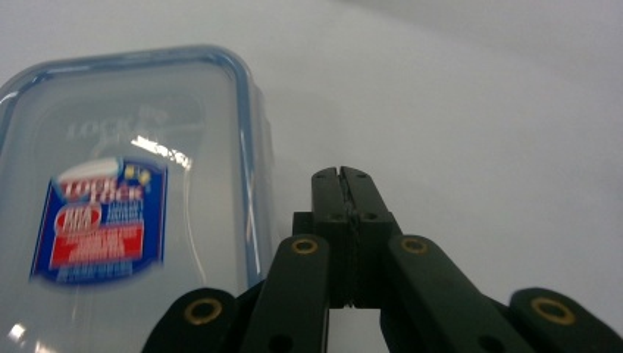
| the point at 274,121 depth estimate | 0.168 m |
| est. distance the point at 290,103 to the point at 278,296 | 0.131 m |
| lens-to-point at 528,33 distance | 0.194 m |
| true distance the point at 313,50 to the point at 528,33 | 0.133 m |
